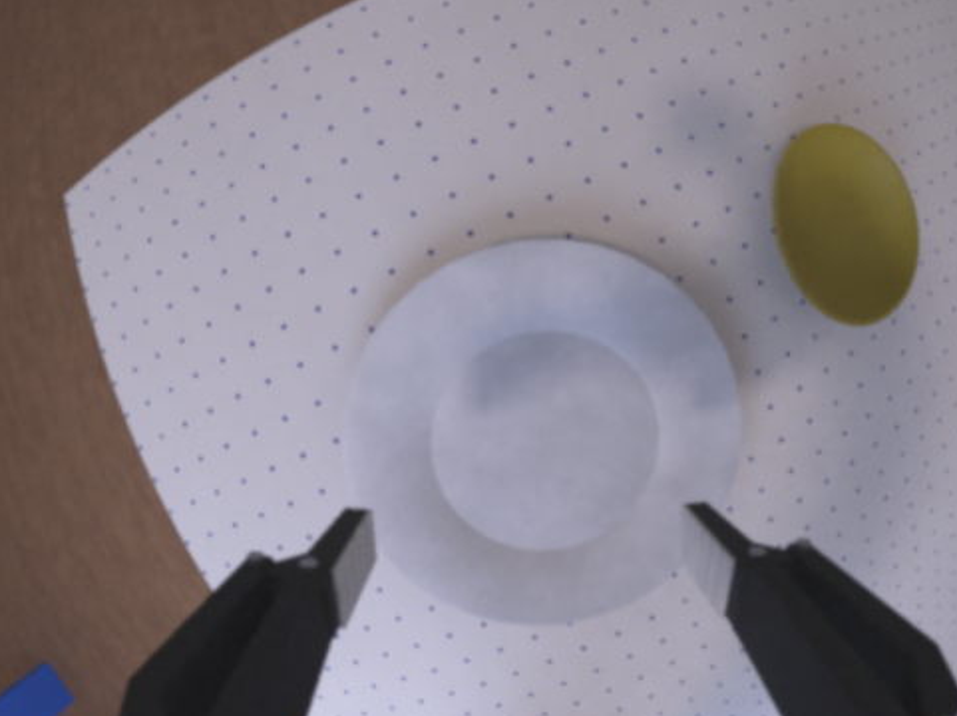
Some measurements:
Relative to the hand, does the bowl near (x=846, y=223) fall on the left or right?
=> right
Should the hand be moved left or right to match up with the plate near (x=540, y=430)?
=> right
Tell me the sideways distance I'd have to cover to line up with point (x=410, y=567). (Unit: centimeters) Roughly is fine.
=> left: 6
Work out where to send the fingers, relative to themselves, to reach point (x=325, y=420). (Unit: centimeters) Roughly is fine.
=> left: 11 / up: 1 / forward: 12
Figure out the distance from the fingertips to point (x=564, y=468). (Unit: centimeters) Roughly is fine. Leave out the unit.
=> 12
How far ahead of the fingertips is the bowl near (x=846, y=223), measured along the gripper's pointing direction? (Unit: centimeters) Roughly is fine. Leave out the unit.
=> 12
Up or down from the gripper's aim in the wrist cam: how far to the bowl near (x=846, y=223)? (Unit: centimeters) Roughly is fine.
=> up: 13
